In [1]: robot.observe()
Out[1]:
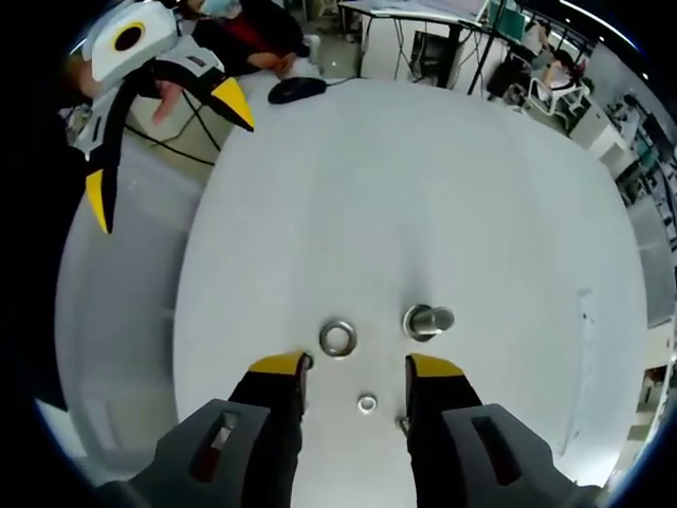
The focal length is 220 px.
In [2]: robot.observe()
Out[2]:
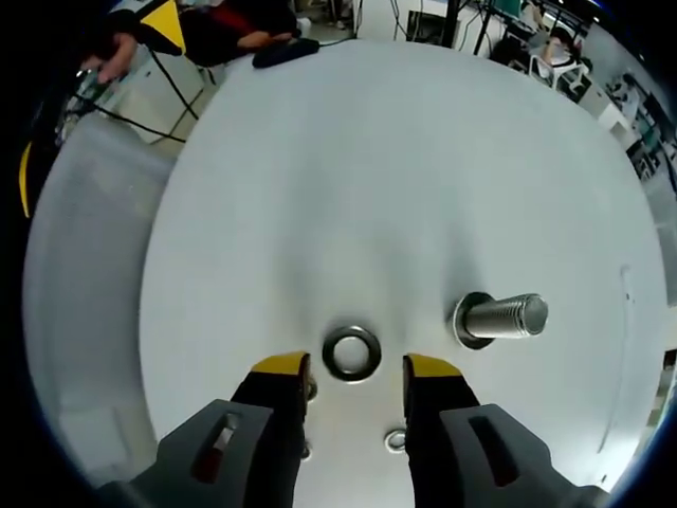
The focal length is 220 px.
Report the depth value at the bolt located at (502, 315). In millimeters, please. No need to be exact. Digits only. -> 78
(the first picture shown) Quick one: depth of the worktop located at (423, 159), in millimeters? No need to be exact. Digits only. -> 273
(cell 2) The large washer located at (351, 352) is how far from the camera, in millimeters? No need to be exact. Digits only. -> 128
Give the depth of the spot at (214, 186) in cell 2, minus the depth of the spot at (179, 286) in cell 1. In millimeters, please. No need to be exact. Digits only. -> -50
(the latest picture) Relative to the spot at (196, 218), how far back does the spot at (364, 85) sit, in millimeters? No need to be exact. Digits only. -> 40
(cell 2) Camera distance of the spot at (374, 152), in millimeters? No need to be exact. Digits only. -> 169
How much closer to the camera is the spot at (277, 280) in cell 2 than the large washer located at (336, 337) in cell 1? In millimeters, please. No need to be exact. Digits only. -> 60
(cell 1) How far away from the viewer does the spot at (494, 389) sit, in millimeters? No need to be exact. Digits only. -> 175
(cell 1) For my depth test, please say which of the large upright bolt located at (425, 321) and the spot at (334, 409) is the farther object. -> spot at (334, 409)
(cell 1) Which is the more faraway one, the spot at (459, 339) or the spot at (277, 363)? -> spot at (459, 339)
